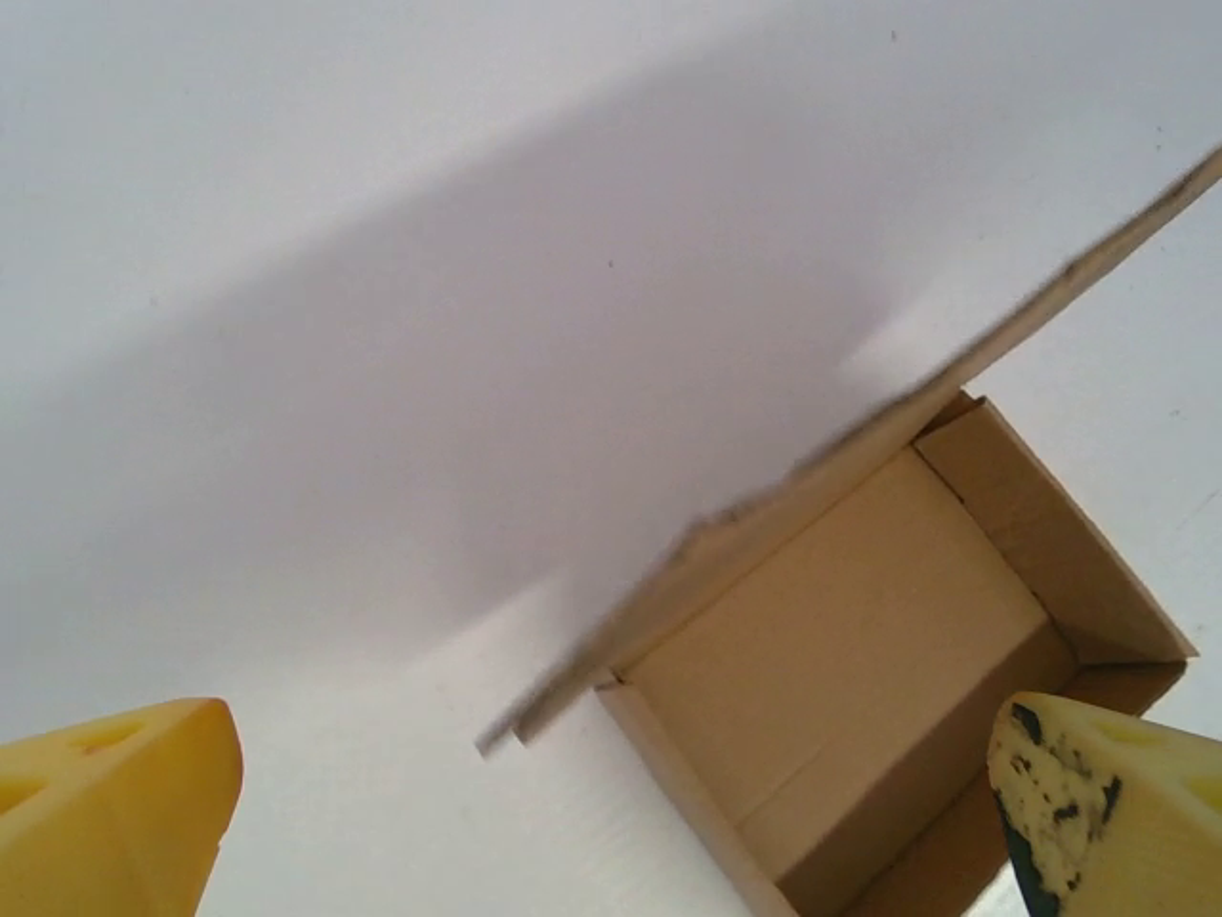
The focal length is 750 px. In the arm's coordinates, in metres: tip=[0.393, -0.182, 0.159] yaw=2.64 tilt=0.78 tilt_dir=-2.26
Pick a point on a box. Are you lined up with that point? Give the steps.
Box: pixel (808, 669)
Spot straight below the gripper: (537, 712)
Error right in the image ≈ 0.090 m
Error up in the image ≈ 0.013 m
Image right, in the arm's axes = (cos(yaw), sin(yaw)) = (cos(2.64), sin(2.64)) = (-0.877, 0.481)
Image up, in the arm's axes = (-sin(yaw), cos(yaw)) = (-0.481, -0.877)
Move = error right × image right + error up × image up = 0.090 × (-0.877, 0.481) + 0.013 × (-0.481, -0.877) = (-0.085, 0.032) m
Goal = tip + move = (0.393, -0.182) + (-0.085, 0.032) = (0.308, -0.150) m
Length of the move = √((-0.085)² + 0.032²) = 0.091 m
Lined up (within 0.02 m)? 0.091 ≥ 0.02, so no
